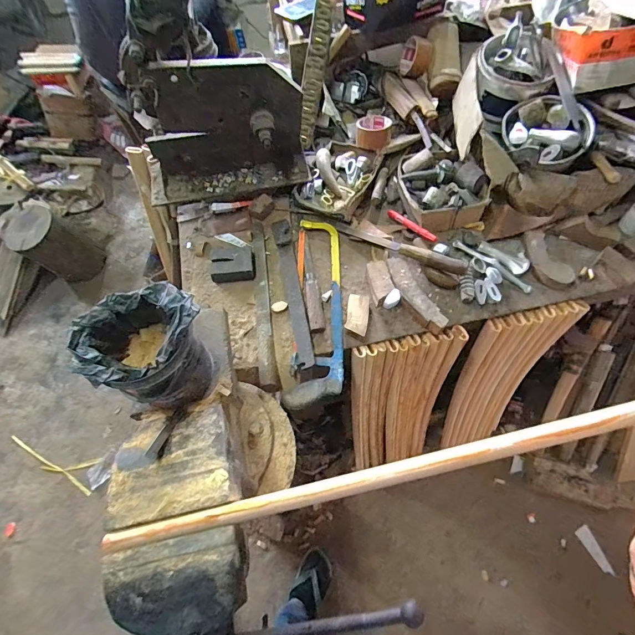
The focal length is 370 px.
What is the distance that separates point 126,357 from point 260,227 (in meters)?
0.484

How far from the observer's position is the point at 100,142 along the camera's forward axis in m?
2.194

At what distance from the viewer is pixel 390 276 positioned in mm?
776

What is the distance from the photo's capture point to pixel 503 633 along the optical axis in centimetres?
111.3

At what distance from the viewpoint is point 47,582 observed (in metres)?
1.191

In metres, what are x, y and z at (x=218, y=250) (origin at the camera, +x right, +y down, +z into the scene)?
(-0.229, -0.155, 0.849)

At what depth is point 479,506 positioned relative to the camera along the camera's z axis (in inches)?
49.46

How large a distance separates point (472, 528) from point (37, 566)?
4.703 feet

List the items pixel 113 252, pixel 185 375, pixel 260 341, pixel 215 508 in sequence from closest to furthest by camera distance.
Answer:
pixel 215 508, pixel 185 375, pixel 260 341, pixel 113 252

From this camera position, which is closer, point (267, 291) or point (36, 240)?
point (267, 291)

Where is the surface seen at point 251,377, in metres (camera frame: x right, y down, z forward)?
(-0.128, 0.116, 0.712)

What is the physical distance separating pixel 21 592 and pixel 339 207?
1.556 m

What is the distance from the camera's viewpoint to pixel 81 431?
1390 mm

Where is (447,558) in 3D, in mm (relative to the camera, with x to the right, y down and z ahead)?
(422, 780, 1192)

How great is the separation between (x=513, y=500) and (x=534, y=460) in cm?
15.2

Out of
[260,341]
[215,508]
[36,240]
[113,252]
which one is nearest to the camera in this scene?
[215,508]

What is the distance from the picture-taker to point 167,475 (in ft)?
1.415

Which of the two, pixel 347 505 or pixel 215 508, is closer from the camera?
pixel 215 508

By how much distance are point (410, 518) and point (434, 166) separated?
1102mm

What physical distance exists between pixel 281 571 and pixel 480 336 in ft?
3.189

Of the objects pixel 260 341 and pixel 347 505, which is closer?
pixel 260 341

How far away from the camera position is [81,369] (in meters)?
0.414

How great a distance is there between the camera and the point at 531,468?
4.109 feet
